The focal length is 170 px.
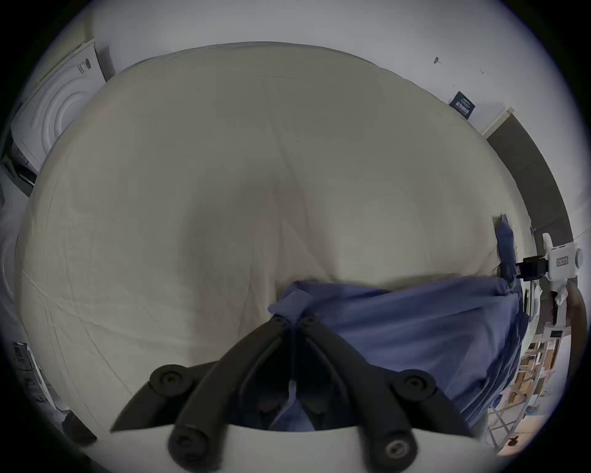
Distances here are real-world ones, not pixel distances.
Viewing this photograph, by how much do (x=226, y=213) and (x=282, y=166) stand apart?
67 mm

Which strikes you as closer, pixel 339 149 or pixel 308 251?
pixel 308 251

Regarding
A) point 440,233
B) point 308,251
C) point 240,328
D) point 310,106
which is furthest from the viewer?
point 310,106

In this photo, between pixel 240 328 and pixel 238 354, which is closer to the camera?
pixel 238 354

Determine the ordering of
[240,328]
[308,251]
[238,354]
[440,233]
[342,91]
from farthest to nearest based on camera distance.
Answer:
[342,91] → [440,233] → [308,251] → [240,328] → [238,354]

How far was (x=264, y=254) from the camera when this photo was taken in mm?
127

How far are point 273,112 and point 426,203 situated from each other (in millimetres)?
217

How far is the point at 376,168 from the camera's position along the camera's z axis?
0.564 ft

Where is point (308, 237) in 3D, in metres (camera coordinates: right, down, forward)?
(0.010, 0.001, 0.135)

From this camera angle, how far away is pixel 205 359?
0.097 meters

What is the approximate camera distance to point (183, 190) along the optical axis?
13.2cm

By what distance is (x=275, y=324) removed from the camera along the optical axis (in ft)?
0.291

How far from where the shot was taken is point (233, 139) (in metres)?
0.156

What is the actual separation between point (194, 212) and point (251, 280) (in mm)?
73

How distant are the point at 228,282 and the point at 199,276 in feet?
0.077

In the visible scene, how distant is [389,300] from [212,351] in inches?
5.73

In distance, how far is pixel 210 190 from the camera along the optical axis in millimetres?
135

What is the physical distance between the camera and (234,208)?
13.4cm

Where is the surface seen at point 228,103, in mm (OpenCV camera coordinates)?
(-90, -178, 177)

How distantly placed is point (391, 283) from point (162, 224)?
0.203 metres

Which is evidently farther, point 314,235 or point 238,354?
point 314,235

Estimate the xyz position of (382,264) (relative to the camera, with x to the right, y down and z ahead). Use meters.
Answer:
(0.074, 0.024, 0.138)

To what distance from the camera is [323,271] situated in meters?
0.129
